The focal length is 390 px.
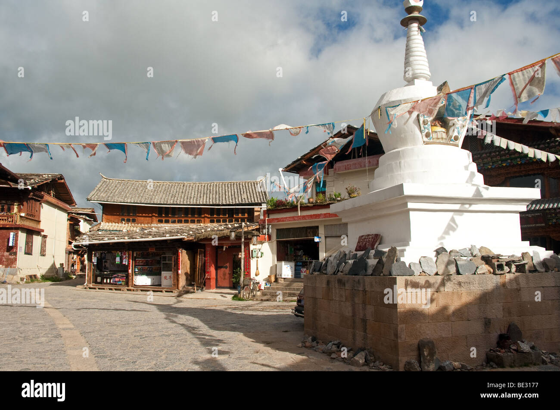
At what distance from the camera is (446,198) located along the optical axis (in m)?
6.49

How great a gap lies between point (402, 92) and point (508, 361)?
4.85 meters

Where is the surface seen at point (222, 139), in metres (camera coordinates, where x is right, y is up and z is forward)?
(-1.54, 1.74, 10.52)

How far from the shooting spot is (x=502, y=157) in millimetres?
17781

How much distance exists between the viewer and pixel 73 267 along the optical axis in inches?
1727

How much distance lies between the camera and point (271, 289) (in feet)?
67.6

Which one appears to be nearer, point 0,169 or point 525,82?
point 525,82

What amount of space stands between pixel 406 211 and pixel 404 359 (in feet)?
7.62

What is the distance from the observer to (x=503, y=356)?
568 cm

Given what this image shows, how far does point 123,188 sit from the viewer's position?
3281 centimetres

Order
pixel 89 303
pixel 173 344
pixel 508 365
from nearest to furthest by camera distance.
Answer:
pixel 508 365, pixel 173 344, pixel 89 303

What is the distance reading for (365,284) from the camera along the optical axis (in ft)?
20.8

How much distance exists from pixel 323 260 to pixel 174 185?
91.9ft

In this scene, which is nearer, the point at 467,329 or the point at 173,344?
the point at 467,329

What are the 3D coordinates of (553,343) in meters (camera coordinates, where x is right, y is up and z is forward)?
(4.34, -2.20, 6.24)

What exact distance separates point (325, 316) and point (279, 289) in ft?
43.1

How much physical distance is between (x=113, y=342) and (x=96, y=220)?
136 feet

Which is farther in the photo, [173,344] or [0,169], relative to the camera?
[0,169]

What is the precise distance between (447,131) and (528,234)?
12853mm

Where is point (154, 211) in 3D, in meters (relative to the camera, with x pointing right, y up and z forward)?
(-10.10, -0.55, 31.52)

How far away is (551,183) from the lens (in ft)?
55.5

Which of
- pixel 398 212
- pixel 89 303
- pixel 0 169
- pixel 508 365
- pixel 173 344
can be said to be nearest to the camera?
pixel 508 365

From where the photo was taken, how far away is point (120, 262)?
2638cm
